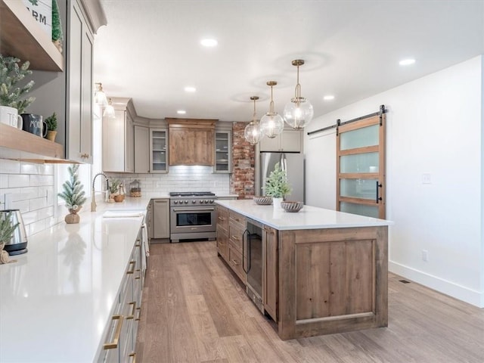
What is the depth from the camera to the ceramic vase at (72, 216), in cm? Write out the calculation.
Edges: (72, 208), (72, 224)
Physical span across the view ≈ 12.8 cm
Span in pixels = 224 − 208 = 16 px
Focal length ≈ 330 px
Distance from the camera = focal length × physical span ÷ span in pixels = 330 × 12.8 ÷ 16 = 264.0 cm
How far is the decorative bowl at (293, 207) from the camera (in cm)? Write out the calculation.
Edges: (281, 205), (303, 206)
Physical span across the view ≈ 22.4 cm
Span in pixels = √((303 − 281)² + (206 − 205)²) = 22 px
Distance from the camera = focal length × physical span ÷ span in pixels = 330 × 22.4 ÷ 22 = 336.0 cm
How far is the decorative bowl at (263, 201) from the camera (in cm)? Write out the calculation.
Edges: (253, 200), (272, 200)
Physical span across the view ≈ 23.2 cm
Span in pixels = 272 − 253 = 19 px
Distance from the camera = focal length × physical span ÷ span in pixels = 330 × 23.2 ÷ 19 = 402.9 cm
